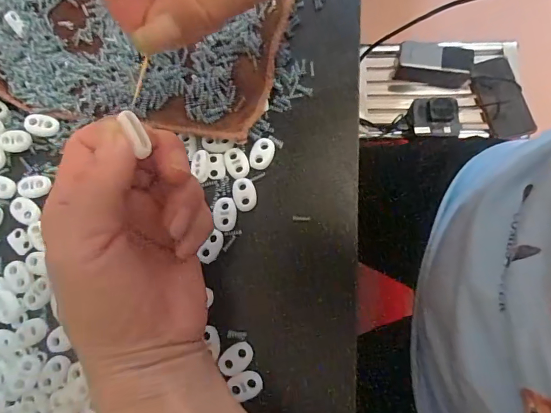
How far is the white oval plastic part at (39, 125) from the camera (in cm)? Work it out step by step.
Edge pixels: (23, 123), (60, 128)
Physical size ~ 2.6 cm
Apparent size = sqrt((60 - 23)**2 + (128 - 123)**2) = 37 px
Focal length ~ 400 px
Distance from the camera = focal length * physical size / apparent size = 400 * 2.6 / 37 = 28.1 cm
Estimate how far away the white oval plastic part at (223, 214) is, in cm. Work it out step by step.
Edge pixels: (224, 197), (224, 232)
Physical size ~ 2.3 cm
Apparent size = 232 - 197 = 35 px
Distance from the camera = focal length * physical size / apparent size = 400 * 2.3 / 35 = 26.3 cm
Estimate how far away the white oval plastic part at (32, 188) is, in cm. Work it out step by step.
Edge pixels: (17, 186), (51, 186)
Physical size ~ 2.4 cm
Apparent size = 51 - 17 = 34 px
Distance from the camera = focal length * physical size / apparent size = 400 * 2.4 / 34 = 28.2 cm
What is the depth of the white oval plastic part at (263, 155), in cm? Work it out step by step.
Edge pixels: (262, 138), (262, 169)
Physical size ~ 2.2 cm
Apparent size = 169 - 138 = 31 px
Distance from the camera = focal length * physical size / apparent size = 400 * 2.2 / 31 = 28.4 cm
